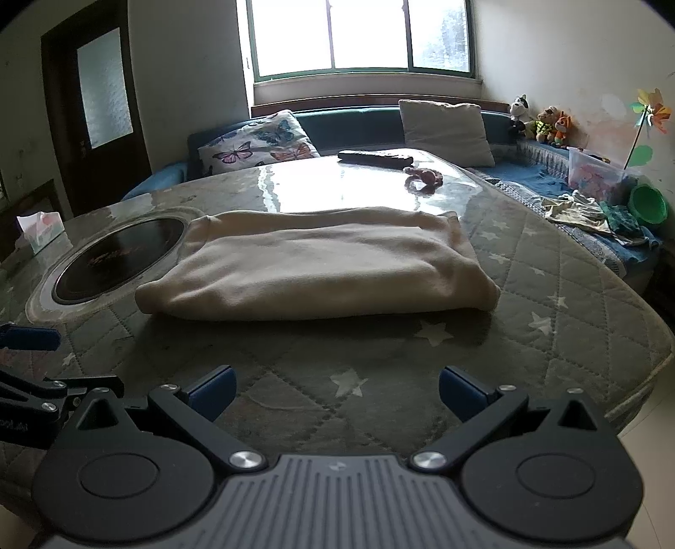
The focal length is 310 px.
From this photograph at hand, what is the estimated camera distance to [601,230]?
96.1 centimetres

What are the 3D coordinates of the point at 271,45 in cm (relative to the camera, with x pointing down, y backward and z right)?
(-216.0, -207.2, -57.5)

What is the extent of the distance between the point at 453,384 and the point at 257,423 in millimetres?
110

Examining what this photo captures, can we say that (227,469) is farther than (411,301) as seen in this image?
No

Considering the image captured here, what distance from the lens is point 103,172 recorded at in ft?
6.229

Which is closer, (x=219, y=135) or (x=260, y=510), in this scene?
(x=260, y=510)

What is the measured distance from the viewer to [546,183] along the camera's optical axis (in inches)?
57.29

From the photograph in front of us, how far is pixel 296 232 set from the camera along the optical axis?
0.294m

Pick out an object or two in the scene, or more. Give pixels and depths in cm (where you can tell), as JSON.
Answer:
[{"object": "cream garment", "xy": [317, 270], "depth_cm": 23.0}, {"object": "tissue box", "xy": [40, 230]}, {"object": "dark remote control", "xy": [376, 158], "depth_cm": 60.3}, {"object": "butterfly cushion", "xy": [257, 144], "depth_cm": 157.6}, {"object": "table", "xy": [549, 304], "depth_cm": 22.0}]

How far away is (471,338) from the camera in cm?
19.9

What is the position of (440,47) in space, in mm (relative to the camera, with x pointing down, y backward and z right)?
(-2347, -2212, 990)

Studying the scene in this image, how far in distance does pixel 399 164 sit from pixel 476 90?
2762 millimetres

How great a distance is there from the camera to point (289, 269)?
240 millimetres

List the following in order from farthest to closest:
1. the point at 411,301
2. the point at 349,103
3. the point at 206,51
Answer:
the point at 349,103
the point at 206,51
the point at 411,301

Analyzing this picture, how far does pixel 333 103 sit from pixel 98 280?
231.3 centimetres

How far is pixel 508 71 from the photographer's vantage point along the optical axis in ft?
6.170

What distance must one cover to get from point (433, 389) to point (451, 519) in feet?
0.451

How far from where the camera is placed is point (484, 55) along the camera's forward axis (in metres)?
2.094
